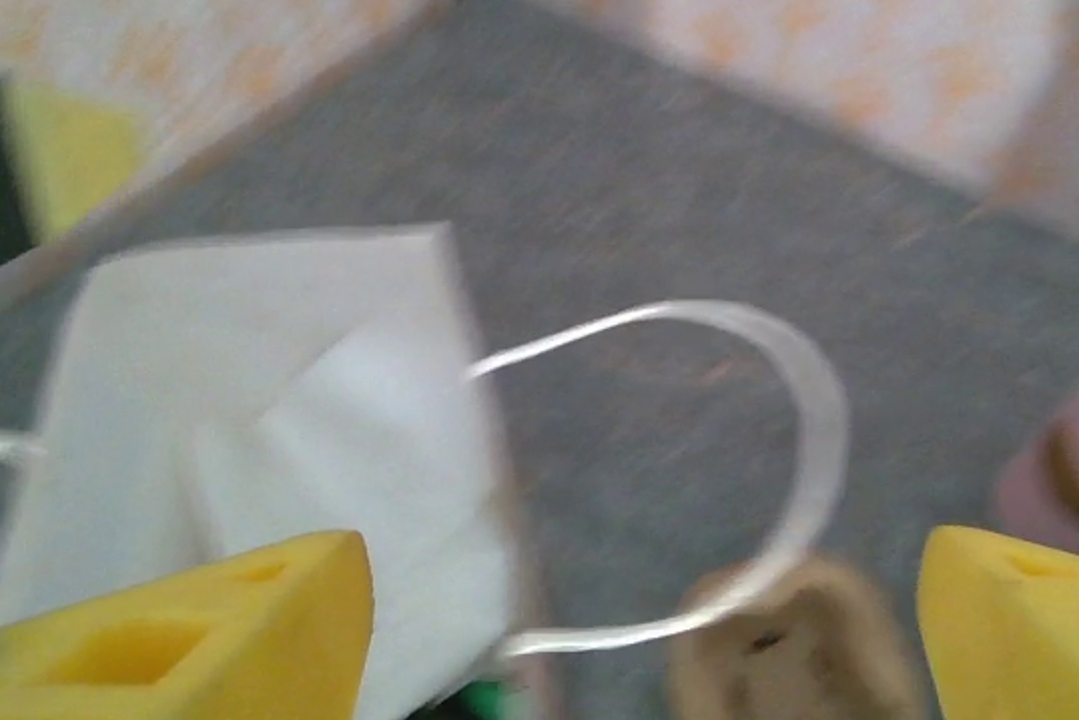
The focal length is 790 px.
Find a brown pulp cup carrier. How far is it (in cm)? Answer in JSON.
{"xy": [805, 676], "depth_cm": 39.1}
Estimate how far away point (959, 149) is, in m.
0.643
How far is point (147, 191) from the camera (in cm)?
63.4
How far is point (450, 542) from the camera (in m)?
0.308
